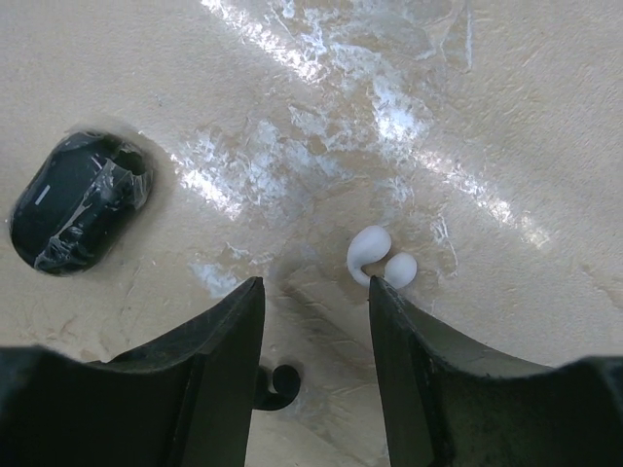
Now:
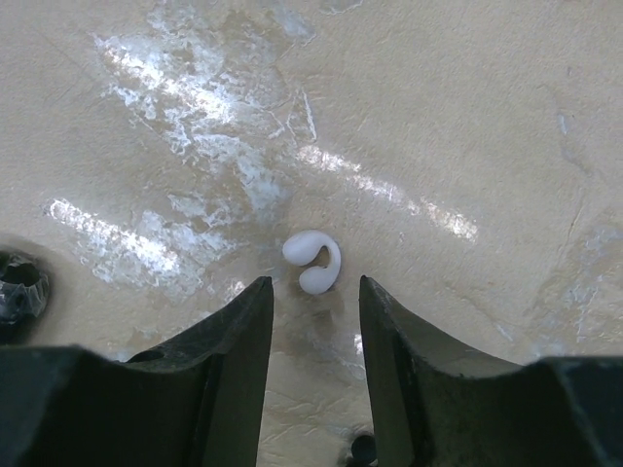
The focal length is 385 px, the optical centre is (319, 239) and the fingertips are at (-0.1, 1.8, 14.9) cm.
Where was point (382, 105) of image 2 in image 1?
[560, 39]
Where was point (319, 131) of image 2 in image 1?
[476, 61]
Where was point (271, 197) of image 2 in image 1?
[401, 128]
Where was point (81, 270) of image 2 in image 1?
[184, 173]
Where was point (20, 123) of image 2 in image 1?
[154, 3]
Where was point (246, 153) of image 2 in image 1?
[386, 72]
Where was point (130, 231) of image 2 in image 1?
[242, 139]
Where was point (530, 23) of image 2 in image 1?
out of view
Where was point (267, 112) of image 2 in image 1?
[419, 28]
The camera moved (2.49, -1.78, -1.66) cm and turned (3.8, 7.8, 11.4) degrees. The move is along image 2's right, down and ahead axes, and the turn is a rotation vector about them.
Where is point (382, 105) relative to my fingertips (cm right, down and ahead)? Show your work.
In image 1: (560, 39)
Lens distortion: small
Without the rotation = (560, 39) rotated by (-3.8, -7.8, -11.4) degrees = (450, 47)
Parallax in x = 450 - 382 = 68 px
Pixels from centre = 450 - 319 = 131 px
Depth = (focal length * move right - pixels from centre * move ahead) / parallax = (385 * 2.49 - 131 * (-1.66)) / 68 = (958.65 - (-217.46)) / 68 = 1176.11 / 68 = 17.3 cm
Right of the camera = (x - centre x) * depth / focal length = (382 - 319) * 17.3 / 385 = 2.8 cm
Down from the camera = (y - centre y) * depth / focal length = (105 - 239) * 17.3 / 385 = -6.0 cm
From the fingertips = (right, down, depth) - fingertips = (2.8, -6.0, 17.3) - (-0.1, 1.8, 14.9) = (2.9, -7.8, 2.4) cm
Would closing now pinch that exact spot? no
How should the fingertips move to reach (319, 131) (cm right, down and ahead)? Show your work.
In image 1: (476, 61)
Lens distortion: small
Without the rotation = (476, 61) rotated by (-3.8, -7.8, -11.4) degrees = (382, 77)
Parallax in x = 382 - 319 = 63 px
Pixels from centre = 382 - 319 = 63 px
Depth = (focal length * move right - pixels from centre * move ahead) / parallax = (385 * 2.49 - 63 * (-1.66)) / 63 = (958.65 - (-104.58)) / 63 = 1063.23 / 63 = 16.9 cm
Right of the camera = (x - centre x) * depth / focal length = (319 - 319) * 16.9 / 385 = 0.0 cm
Down from the camera = (y - centre y) * depth / focal length = (131 - 239) * 16.9 / 385 = -4.7 cm
From the fingertips = (right, down, depth) - fingertips = (0.0, -4.7, 16.9) - (-0.1, 1.8, 14.9) = (0.1, -6.5, 2.0) cm
Would closing now pinch that exact spot? no
